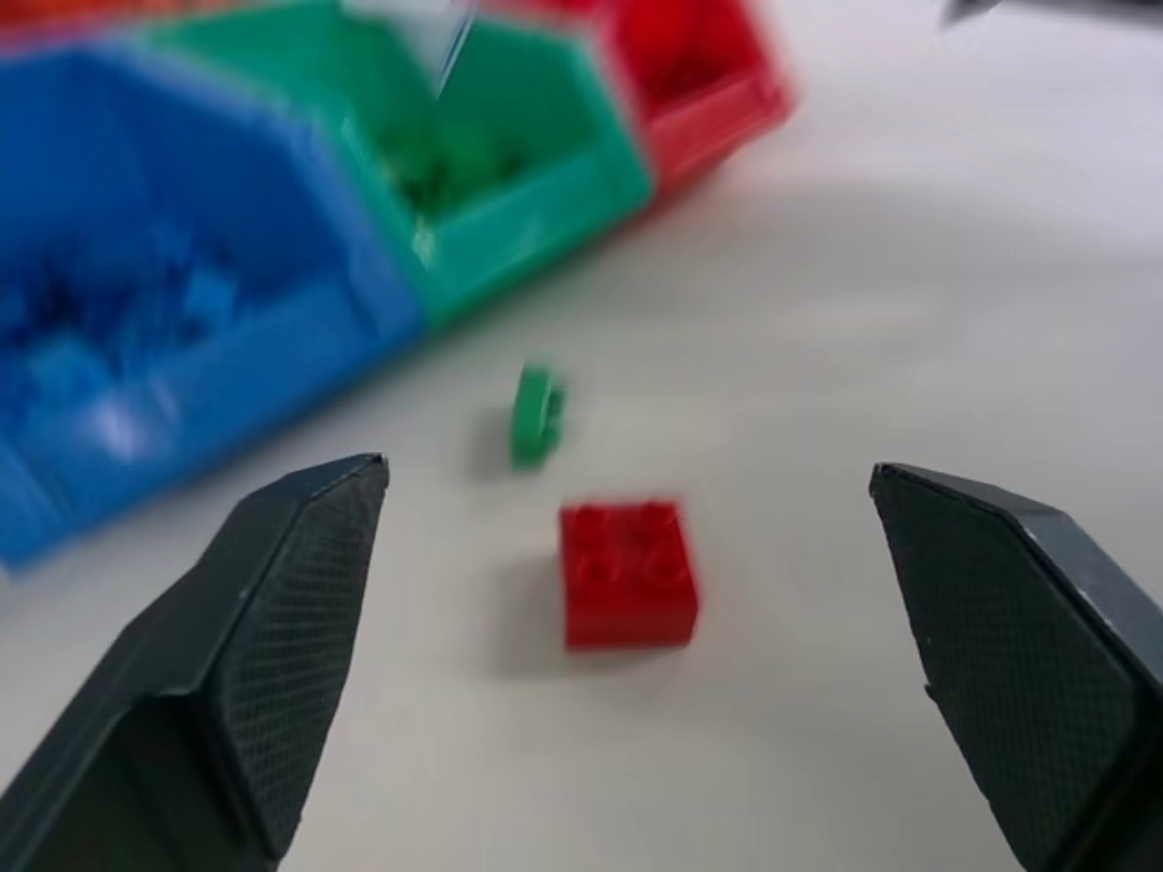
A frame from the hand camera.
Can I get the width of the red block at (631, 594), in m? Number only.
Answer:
0.030
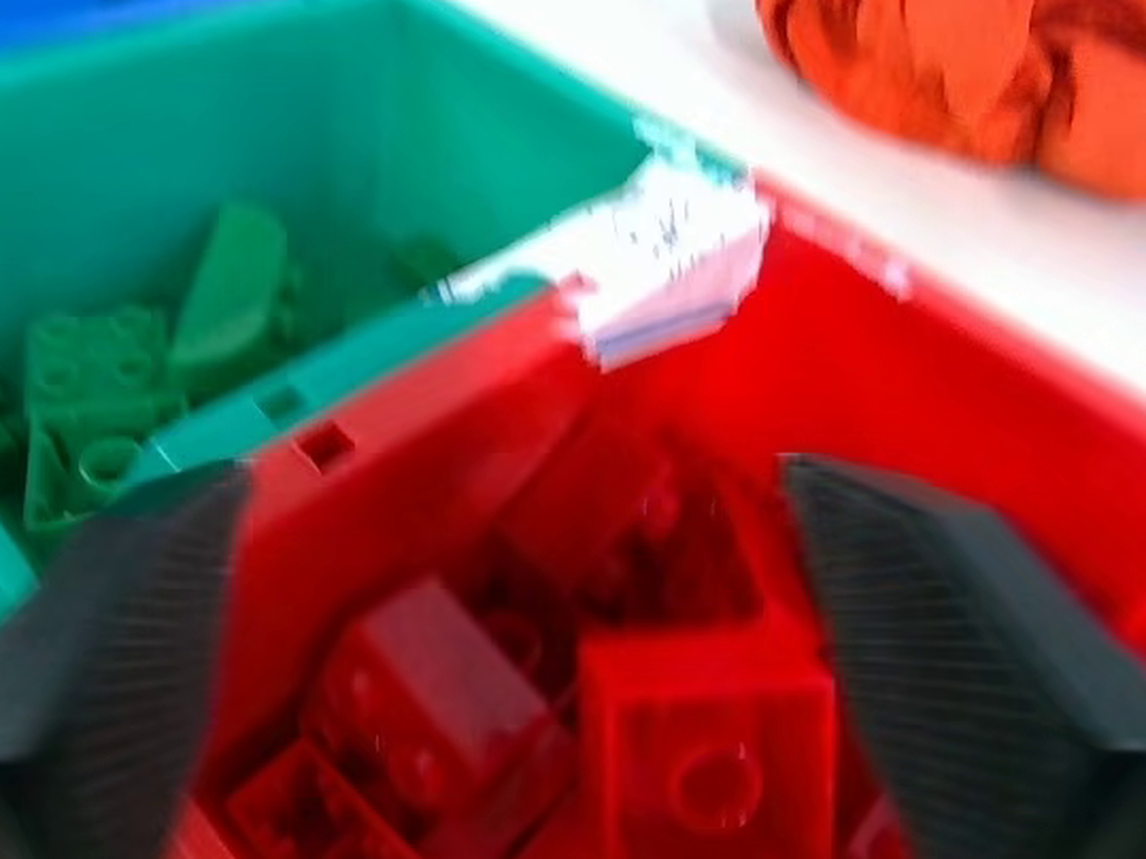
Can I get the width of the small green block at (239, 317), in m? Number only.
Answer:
0.026
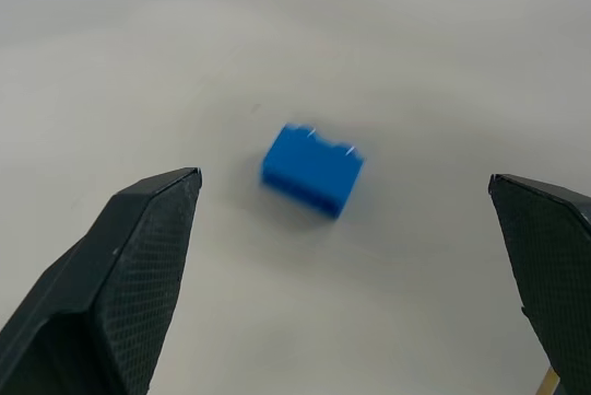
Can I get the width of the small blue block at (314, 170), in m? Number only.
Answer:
0.023
